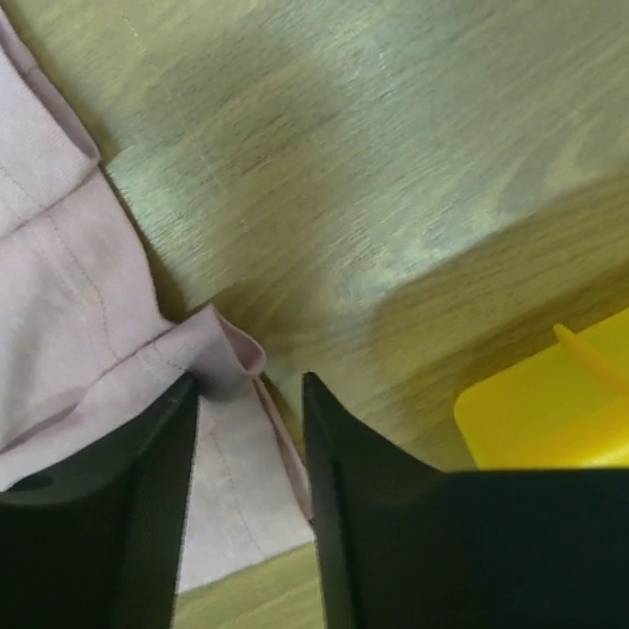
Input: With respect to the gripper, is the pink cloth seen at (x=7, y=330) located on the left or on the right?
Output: left
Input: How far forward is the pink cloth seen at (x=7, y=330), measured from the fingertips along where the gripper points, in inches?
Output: around 0.7 inches
